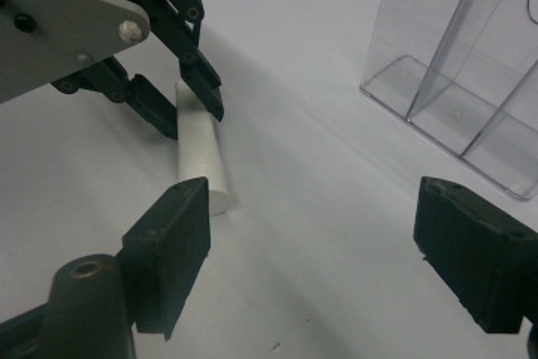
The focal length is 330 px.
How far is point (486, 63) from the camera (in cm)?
15.2
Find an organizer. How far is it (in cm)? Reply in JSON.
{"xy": [483, 71], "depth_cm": 15.5}
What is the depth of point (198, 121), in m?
0.189
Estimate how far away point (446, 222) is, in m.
0.085
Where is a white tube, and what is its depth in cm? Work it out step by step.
Pixel: (199, 153)
Edge pixels: (178, 152), (216, 144)
Apparent span = √((216 − 178)² + (152 − 144)²) = 39 px
Actual span ≈ 2.1 cm
Depth = focal length × actual span ÷ apparent span = 330 × 2.1 ÷ 39 = 17.8 cm
